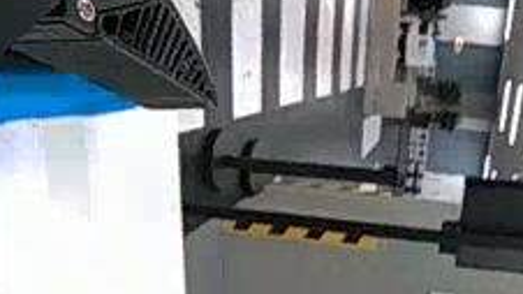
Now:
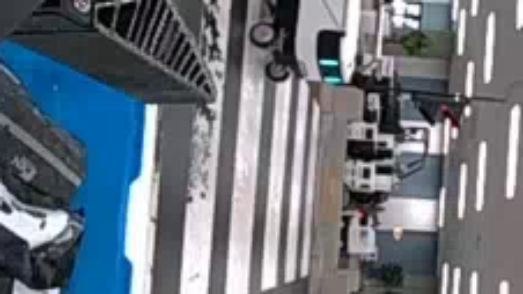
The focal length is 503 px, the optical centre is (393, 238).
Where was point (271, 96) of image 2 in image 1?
out of view
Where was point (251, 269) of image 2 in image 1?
[304, 73]
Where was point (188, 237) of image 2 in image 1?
[236, 28]
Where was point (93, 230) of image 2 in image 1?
out of view
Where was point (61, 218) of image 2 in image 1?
out of view
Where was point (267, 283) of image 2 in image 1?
[321, 90]
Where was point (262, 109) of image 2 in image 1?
out of view
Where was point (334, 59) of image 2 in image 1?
out of view
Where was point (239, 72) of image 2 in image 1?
out of view
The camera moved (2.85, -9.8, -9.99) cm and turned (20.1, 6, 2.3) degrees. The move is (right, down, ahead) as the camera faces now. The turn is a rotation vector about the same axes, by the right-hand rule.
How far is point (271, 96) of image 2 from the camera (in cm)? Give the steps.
Match in image 1: out of view, so can't triangulate
Depth ~ 414.4 cm
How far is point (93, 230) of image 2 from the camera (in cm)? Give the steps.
Match in image 1: out of view, so can't triangulate
Depth ~ 47.2 cm
